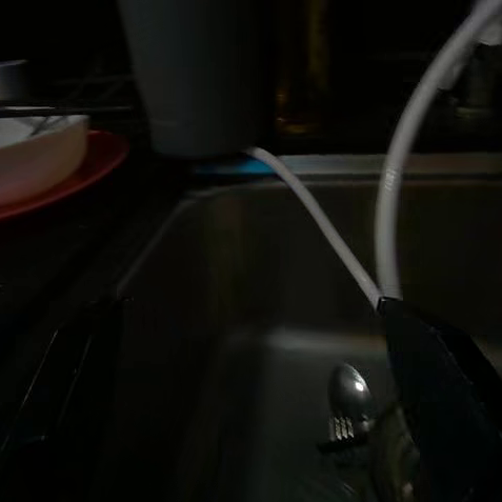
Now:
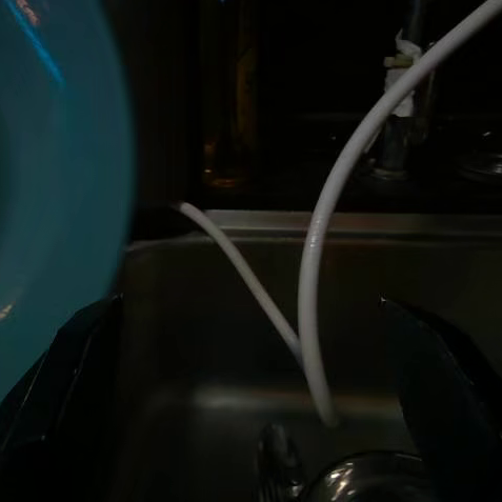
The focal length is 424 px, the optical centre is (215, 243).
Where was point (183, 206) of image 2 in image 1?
[256, 151]
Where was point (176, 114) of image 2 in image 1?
[249, 59]
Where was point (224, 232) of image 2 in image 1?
[298, 176]
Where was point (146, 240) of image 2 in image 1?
[222, 186]
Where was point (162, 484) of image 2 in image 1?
[240, 414]
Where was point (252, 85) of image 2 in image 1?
[325, 26]
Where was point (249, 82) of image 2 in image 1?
[323, 23]
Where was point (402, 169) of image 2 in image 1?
[488, 106]
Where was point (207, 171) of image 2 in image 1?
[280, 119]
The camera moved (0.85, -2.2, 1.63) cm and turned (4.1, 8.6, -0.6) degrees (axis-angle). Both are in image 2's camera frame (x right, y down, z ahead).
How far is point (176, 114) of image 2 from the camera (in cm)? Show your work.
In image 1: (249, 59)
Lens distortion: small
Corrected for the turn = (249, 59) rotated by (-4.1, -8.6, 0.6) degrees = (187, 94)
Parallax in y = 94 − 114 = -20 px
Pixels from centre = 94 − 243 = -149 px
Depth = (focal length × move down − pixels from centre × move ahead) ÷ parallax = (424 × (-2.2) − (-149) × 1.63) ÷ (-20) = (-932.8 − (-242.87)) ÷ (-20) = -689.93 ÷ (-20) = 34.5 cm
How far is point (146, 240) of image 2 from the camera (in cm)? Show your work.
In image 1: (222, 186)
Lens distortion: small
Corrected for the turn = (222, 186) rotated by (-4.1, -8.6, 0.6) degrees = (159, 216)
Parallax in y = 216 − 240 = -24 px
Pixels from centre = 216 − 243 = -27 px
Depth = (focal length × move down − pixels from centre × move ahead) ÷ parallax = (424 × (-2.2) − (-27) × 1.63) ÷ (-24) = (-932.8 − (-44.01)) ÷ (-24) = -888.79 ÷ (-24) = 37.0 cm
